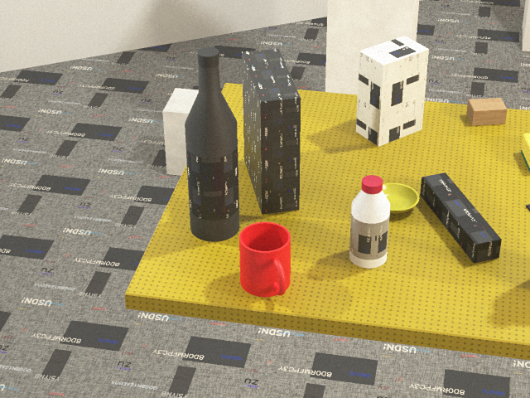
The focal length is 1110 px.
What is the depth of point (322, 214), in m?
1.74
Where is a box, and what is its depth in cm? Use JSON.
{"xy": [272, 130], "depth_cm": 166.0}
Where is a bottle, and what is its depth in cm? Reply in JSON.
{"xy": [369, 224], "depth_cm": 158.4}
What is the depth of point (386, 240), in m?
1.62
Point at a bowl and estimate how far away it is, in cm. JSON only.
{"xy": [400, 196], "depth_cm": 177.3}
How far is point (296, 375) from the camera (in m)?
2.77
